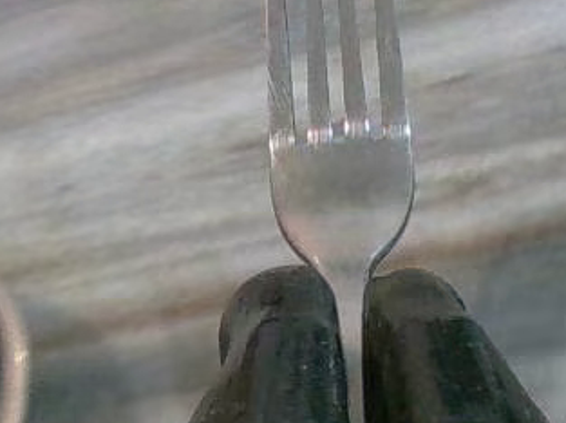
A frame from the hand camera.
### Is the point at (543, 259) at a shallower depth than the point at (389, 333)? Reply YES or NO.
NO.

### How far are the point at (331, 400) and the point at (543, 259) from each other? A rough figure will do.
~4 in.

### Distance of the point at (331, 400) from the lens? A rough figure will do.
~3 in.

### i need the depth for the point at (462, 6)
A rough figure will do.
~11 in.

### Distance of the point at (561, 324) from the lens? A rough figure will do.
~6 in.

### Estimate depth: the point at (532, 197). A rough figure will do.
~7 in.

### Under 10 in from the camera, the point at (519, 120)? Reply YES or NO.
YES.

